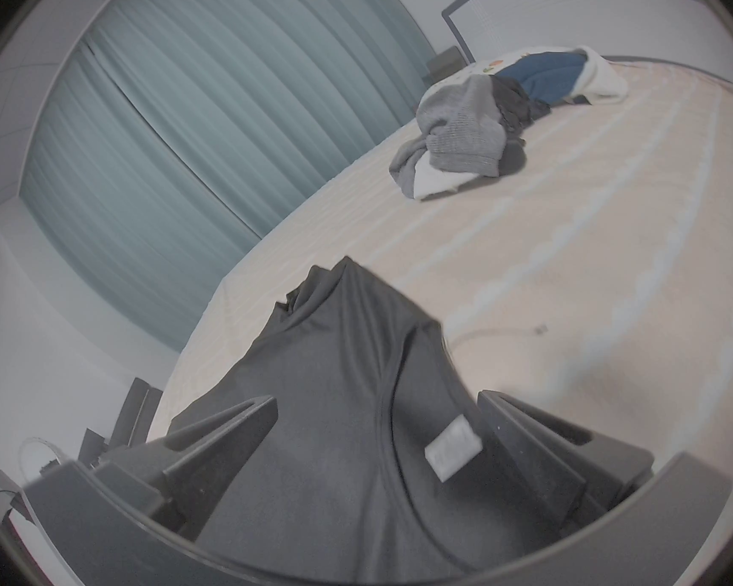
What distance separates the spot at pixel (187, 189) from the camera (mm)? -> That's 1114 mm.
Give me the direct distance from the spot at pixel (406, 358) to the spot at pixel (383, 287). [mm] -> Looks like 82 mm.
Compare the depth of the spot at pixel (380, 127) and the spot at pixel (360, 311). Which is farther? -> Farther: the spot at pixel (380, 127)
The spot at pixel (383, 287) vs the spot at pixel (195, 245): is the first one nearer the camera? (Y/N) -> Y
Are the camera and the spot at pixel (406, 358) less than 81 mm apart? (Y/N) -> N
Tell me the distance from the camera to the spot at pixel (547, 193). [mm] -> Approximately 171 mm.
